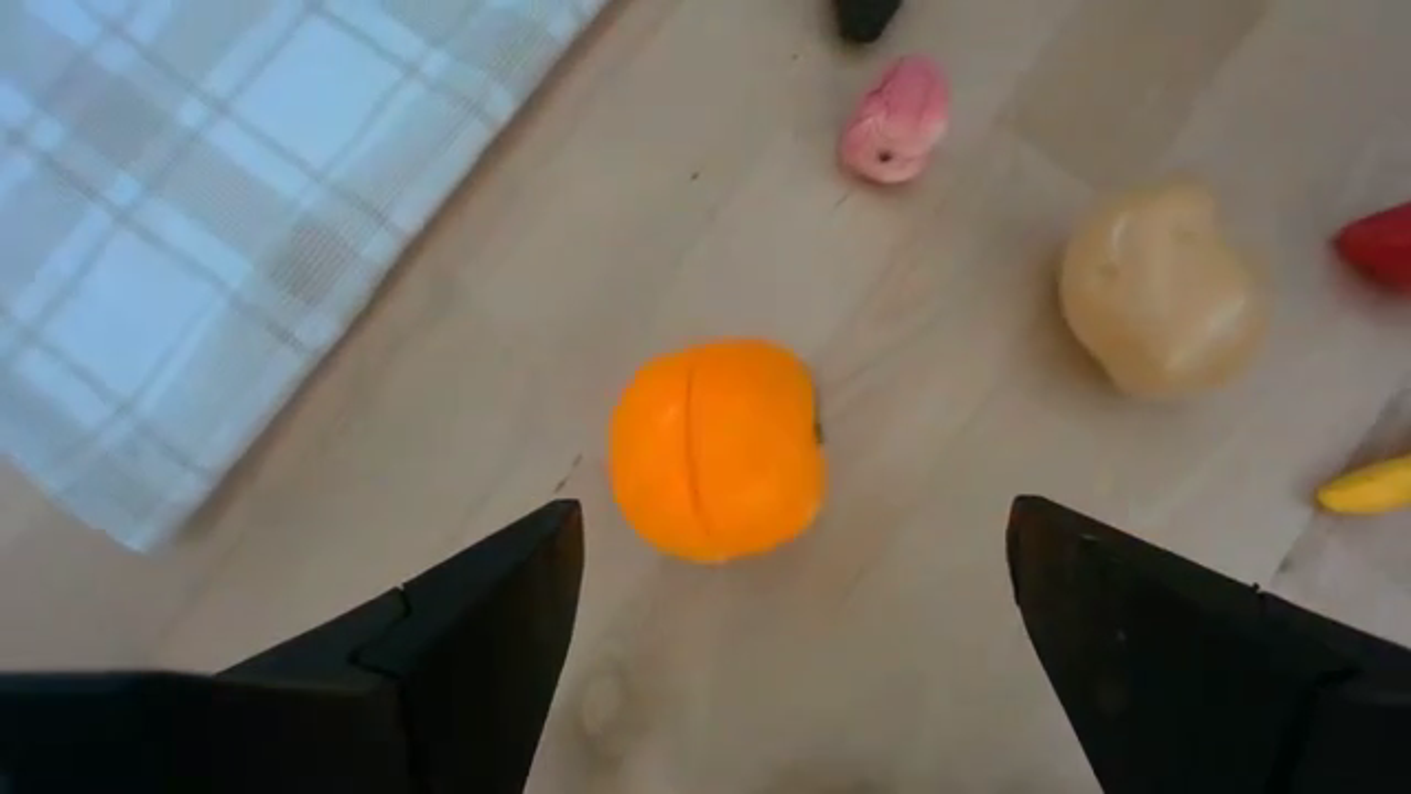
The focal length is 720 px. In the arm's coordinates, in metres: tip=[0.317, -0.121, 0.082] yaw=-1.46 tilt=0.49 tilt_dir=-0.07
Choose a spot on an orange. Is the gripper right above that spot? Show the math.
Orange: at (717, 470)
Going straight down, the gripper lands at: (743, 521)
Error right in the picture ~ -0.006 m
Error up in the picture ~ 0.011 m
Picture right, in the arm's axes = (cos(yaw), sin(yaw)) = (cos(-1.46), sin(-1.46)) = (0.111, -0.994)
Picture up, in the arm's axes = (-sin(yaw), cos(yaw)) = (0.994, 0.111)
Move = error right * picture right + error up * picture up = -0.006 * (0.111, -0.994) + 0.011 * (0.994, 0.111) = (0.010, 0.007) m
Target = tip + move = (0.317, -0.121) + (0.010, 0.007) = (0.327, -0.114) m
Distance to move = sqrt(0.010**2 + 0.007**2) = 0.012 m
Lined up (within 0.02 m)? 0.012 < 0.02, so yes
